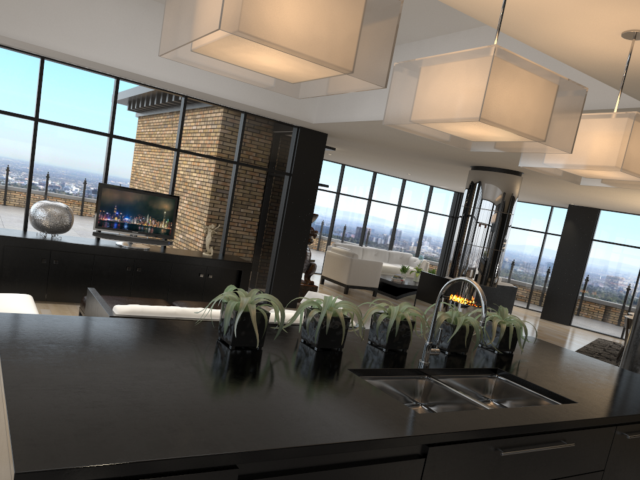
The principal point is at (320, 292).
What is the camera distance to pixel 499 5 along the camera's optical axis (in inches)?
103

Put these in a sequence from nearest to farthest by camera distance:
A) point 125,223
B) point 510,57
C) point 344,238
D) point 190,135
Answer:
1. point 510,57
2. point 125,223
3. point 190,135
4. point 344,238

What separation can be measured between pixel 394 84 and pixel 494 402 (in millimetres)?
1513

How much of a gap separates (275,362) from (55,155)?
580 centimetres

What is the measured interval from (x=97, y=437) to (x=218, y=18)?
3.43 feet

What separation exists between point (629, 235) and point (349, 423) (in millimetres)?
12588

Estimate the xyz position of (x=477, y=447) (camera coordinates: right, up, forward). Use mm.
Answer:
(502, -493, 1756)

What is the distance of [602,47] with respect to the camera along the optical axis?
9.50 feet

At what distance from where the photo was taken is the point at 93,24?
19.5 ft

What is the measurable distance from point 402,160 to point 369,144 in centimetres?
155

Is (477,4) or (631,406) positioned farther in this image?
(477,4)

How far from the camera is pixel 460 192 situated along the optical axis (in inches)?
608

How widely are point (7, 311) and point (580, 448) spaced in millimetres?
4012

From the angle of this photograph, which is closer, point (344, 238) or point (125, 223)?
point (125, 223)

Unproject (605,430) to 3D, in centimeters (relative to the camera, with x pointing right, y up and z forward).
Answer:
(112, -54, 215)

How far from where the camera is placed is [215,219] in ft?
25.7

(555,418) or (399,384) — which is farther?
(399,384)

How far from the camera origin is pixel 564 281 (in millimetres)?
12816

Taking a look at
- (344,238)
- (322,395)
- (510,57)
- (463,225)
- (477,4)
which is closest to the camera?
(322,395)

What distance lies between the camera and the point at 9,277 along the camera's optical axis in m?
6.04

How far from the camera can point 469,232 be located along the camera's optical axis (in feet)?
29.2

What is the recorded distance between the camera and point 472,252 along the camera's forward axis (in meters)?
8.85

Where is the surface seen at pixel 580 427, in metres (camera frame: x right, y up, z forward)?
(0.97, -0.50, 2.05)
